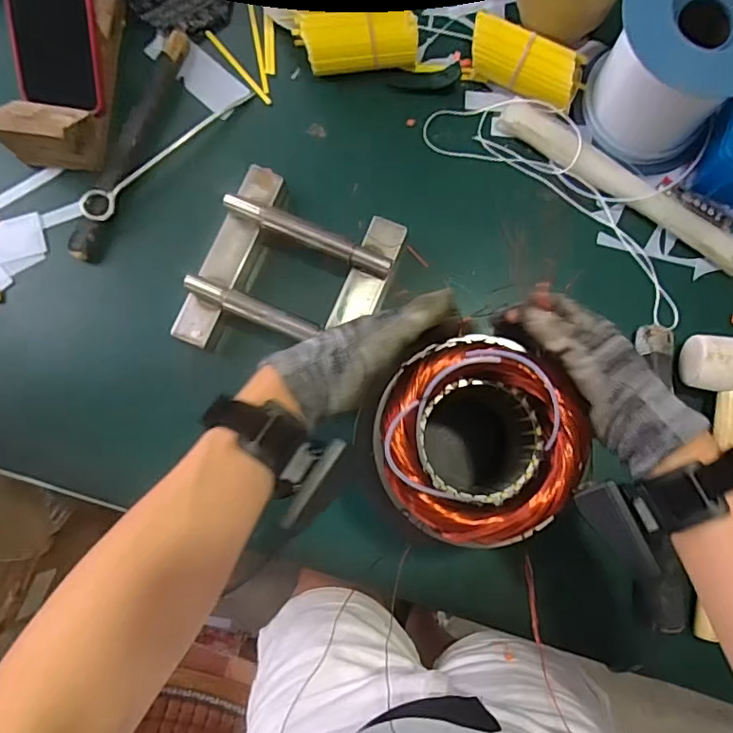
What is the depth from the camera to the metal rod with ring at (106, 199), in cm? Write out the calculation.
Edge pixels: (77, 206), (252, 97)
Actual size across the view ~ 21.6 cm
Size in the image = sqrt((252 - 77)**2 + (206 - 97)**2) = 206 px
Focal length ~ 540 px
Depth = focal length * actual size / size in the image = 540 * 21.6 / 206 = 56.6 cm
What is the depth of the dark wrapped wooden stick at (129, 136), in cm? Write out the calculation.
Edge pixels: (179, 31), (78, 260)
Actual size across the view ~ 26.3 cm
Size in the image = sqrt((179 - 78)**2 + (260 - 31)**2) = 250 px
Depth = focal length * actual size / size in the image = 540 * 26.3 / 250 = 56.8 cm
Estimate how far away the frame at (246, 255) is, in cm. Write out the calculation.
Edge pixels: (271, 169), (196, 346)
Actual size across the view ~ 19.4 cm
Size in the image = sqrt((271 - 196)**2 + (346 - 169)**2) = 192 px
Depth = focal length * actual size / size in the image = 540 * 19.4 / 192 = 54.6 cm
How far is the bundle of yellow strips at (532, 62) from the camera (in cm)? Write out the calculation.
Edge pixels: (471, 40), (580, 81)
Actual size across the view ~ 12.3 cm
Size in the image = sqrt((580 - 471)**2 + (81 - 40)**2) = 116 px
Depth = focal length * actual size / size in the image = 540 * 12.3 / 116 = 57.3 cm
